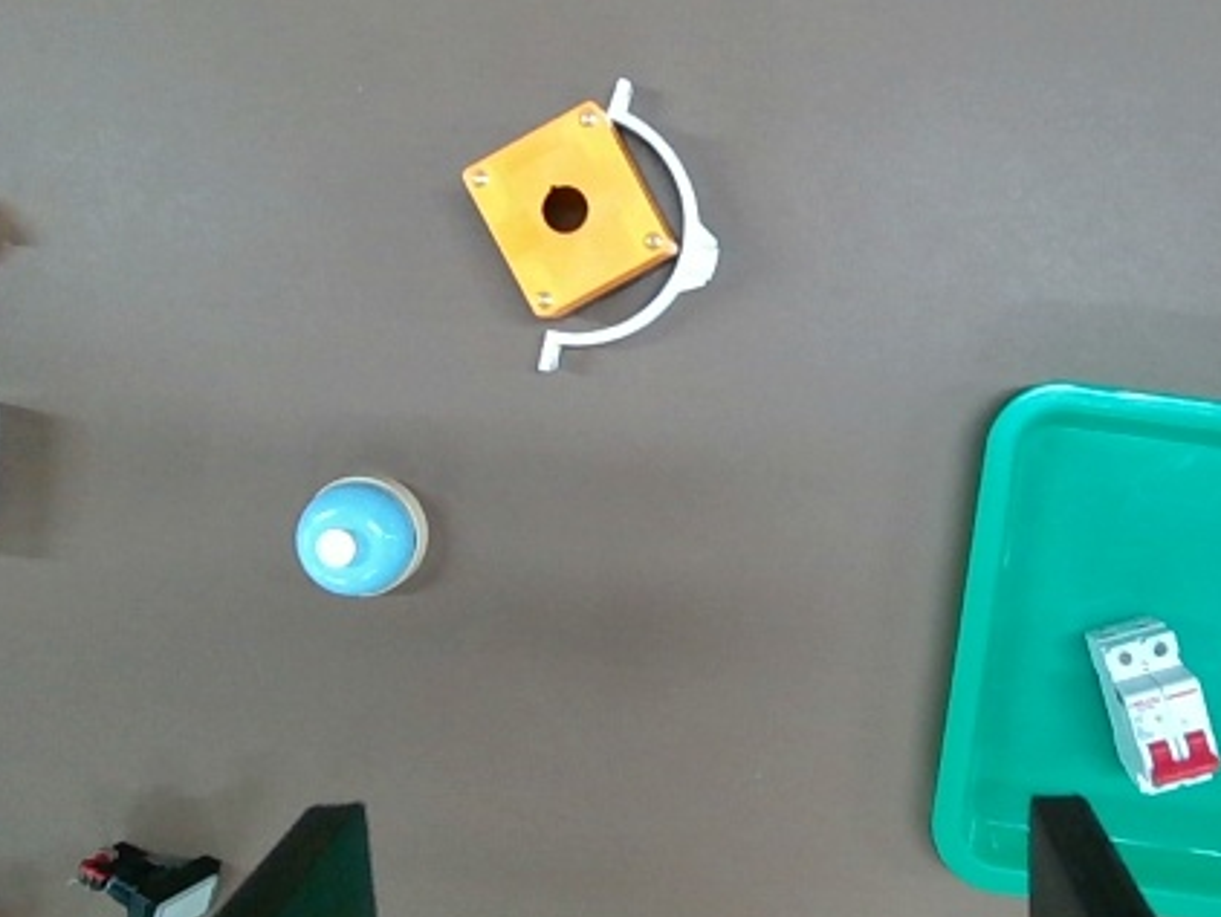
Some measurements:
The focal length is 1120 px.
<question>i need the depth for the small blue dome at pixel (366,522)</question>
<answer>22.0 inches</answer>
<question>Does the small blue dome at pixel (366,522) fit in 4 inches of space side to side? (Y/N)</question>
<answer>Y</answer>
